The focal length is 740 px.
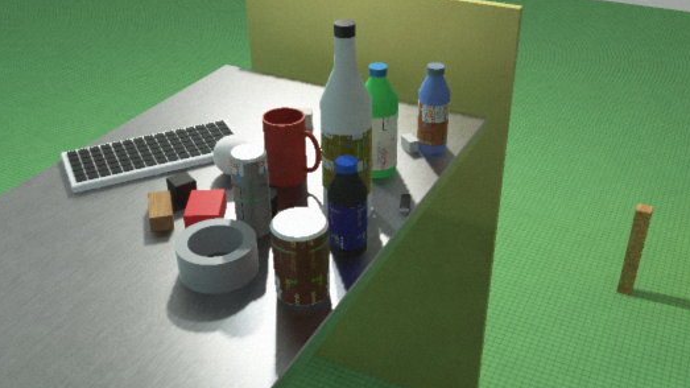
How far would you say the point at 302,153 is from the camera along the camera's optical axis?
47.46 inches

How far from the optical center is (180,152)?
1.291 metres

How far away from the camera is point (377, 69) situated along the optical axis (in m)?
1.161

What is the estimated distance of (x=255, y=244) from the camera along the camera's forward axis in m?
1.002

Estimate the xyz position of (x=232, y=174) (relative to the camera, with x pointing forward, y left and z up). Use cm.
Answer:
(104.4, 15.8, 2.7)

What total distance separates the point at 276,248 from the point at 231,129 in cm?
49.8

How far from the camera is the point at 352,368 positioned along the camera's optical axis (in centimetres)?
215.6

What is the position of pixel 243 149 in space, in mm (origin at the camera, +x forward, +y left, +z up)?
(1047, 143, 62)

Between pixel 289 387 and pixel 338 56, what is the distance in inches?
52.10

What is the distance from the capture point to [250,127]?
55.49 inches

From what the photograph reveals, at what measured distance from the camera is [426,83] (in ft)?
4.128

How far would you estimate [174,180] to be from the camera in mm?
1173

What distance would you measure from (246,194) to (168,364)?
10.82 inches

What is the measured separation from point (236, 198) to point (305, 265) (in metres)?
0.193

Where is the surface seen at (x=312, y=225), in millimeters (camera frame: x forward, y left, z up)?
(925, 41, -39)

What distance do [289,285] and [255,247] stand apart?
0.091 m

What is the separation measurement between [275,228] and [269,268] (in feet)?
0.422

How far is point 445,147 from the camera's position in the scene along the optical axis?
1317 mm
